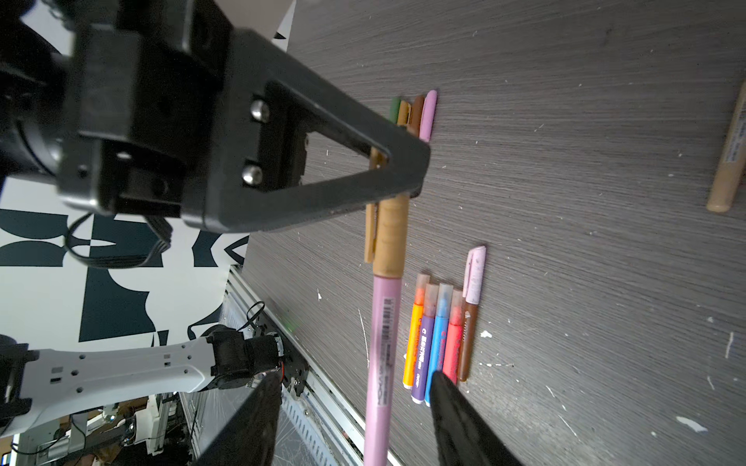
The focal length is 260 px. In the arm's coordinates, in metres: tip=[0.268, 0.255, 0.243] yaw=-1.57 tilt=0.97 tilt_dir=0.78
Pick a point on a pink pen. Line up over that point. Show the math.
Pink pen: pixel (381, 354)
Going straight down, the gripper lands at: (380, 374)
Offset right in the picture ≈ 0.001 m
Offset up in the picture ≈ 0.008 m
Picture right, in the arm's axes = (cos(yaw), sin(yaw)) = (cos(-1.57), sin(-1.57)) = (0.001, -1.000)
Picture up, in the arm's axes = (-sin(yaw), cos(yaw)) = (1.000, 0.001)
Move = offset right * picture right + offset up * picture up = 0.001 * (0.001, -1.000) + 0.008 * (1.000, 0.001) = (0.008, -0.001) m
New position = tip + move = (0.268, 0.255) + (0.008, -0.001) = (0.276, 0.254) m
Distance to move = sqrt(0.008^2 + (-0.001)^2) = 0.008 m
Lined up before moving (within 0.02 m)? 0.008 < 0.02, so yes
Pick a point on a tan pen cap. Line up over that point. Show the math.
Tan pen cap: pixel (391, 238)
Going straight down, the gripper lands at: (380, 374)
Offset right in the picture ≈ 0.010 m
Offset up in the picture ≈ 0.050 m
Picture right, in the arm's axes = (cos(yaw), sin(yaw)) = (cos(-1.57), sin(-1.57)) = (0.001, -1.000)
Picture up, in the arm's axes = (-sin(yaw), cos(yaw)) = (1.000, 0.001)
Move = offset right * picture right + offset up * picture up = 0.010 * (0.001, -1.000) + 0.050 * (1.000, 0.001) = (0.050, -0.010) m
New position = tip + move = (0.268, 0.255) + (0.050, -0.010) = (0.318, 0.245) m
Distance to move = sqrt(0.050^2 + (-0.010)^2) = 0.051 m
Lined up before moving (within 0.02 m)? 0.051 >= 0.02, so no
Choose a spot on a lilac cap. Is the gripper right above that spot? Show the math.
Lilac cap: pixel (474, 279)
Going straight down, the gripper lands at: (380, 374)
Offset right in the picture ≈ -0.039 m (as if seen from straight overhead; perspective puts the point's pixel right of the landing spot)
Offset up in the picture ≈ 0.036 m
Picture right, in the arm's axes = (cos(yaw), sin(yaw)) = (cos(-1.57), sin(-1.57)) = (0.001, -1.000)
Picture up, in the arm's axes = (-sin(yaw), cos(yaw)) = (1.000, 0.001)
Move = offset right * picture right + offset up * picture up = -0.039 * (0.001, -1.000) + 0.036 * (1.000, 0.001) = (0.036, 0.039) m
New position = tip + move = (0.268, 0.255) + (0.036, 0.039) = (0.304, 0.294) m
Distance to move = sqrt(0.036^2 + 0.039^2) = 0.053 m
Lined up (within 0.02 m)? 0.053 >= 0.02, so no
